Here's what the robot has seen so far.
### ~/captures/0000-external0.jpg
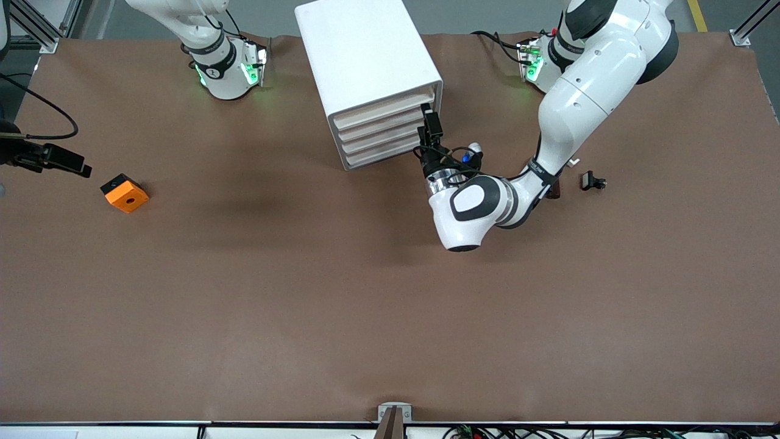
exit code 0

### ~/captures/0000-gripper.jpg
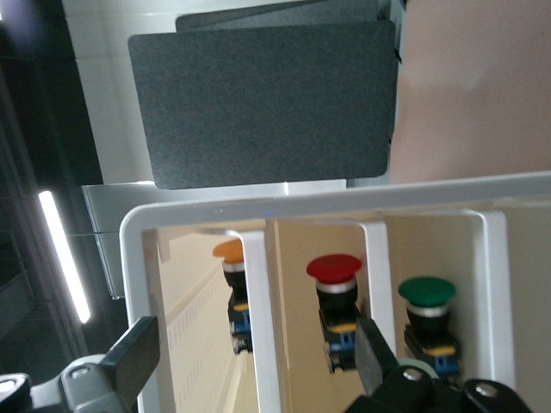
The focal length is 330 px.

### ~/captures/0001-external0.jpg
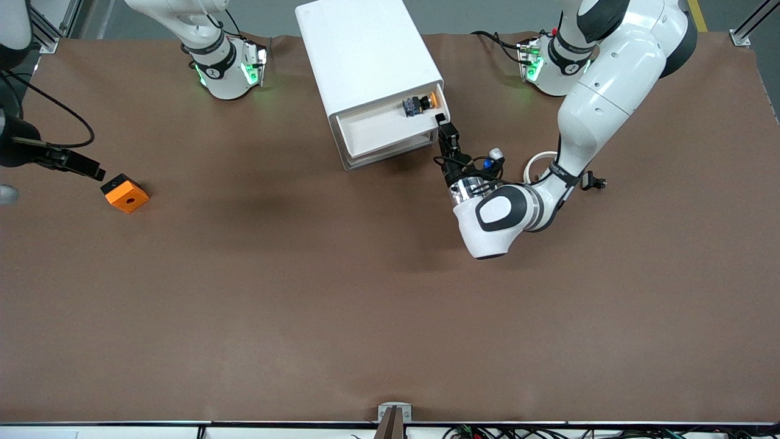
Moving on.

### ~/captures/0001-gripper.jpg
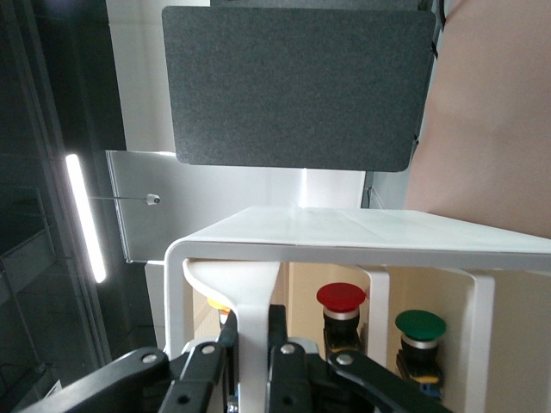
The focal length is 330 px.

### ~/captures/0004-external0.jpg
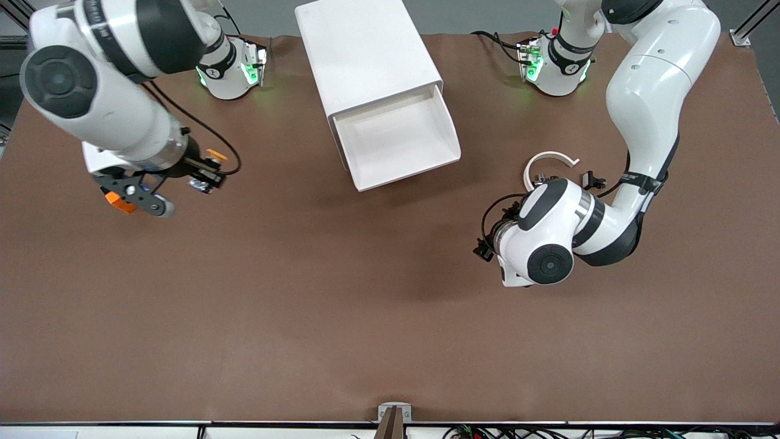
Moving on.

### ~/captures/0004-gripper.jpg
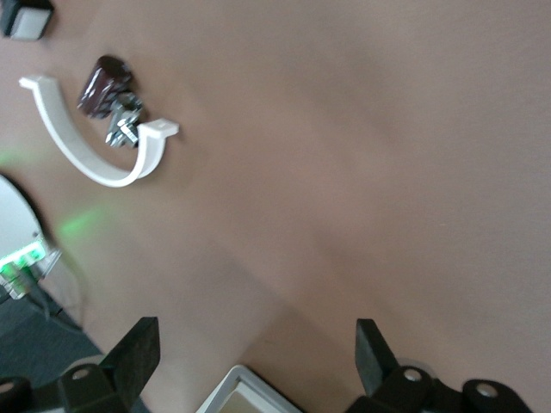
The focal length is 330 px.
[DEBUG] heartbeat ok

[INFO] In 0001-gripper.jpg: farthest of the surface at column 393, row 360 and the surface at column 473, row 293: surface at column 393, row 360
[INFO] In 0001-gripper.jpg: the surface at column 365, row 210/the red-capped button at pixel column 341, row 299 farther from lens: surface at column 365, row 210
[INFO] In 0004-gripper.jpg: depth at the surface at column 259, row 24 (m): 0.231
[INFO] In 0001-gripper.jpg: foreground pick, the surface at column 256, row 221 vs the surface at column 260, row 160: surface at column 256, row 221
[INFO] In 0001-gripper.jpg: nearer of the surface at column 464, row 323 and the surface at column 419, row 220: surface at column 464, row 323
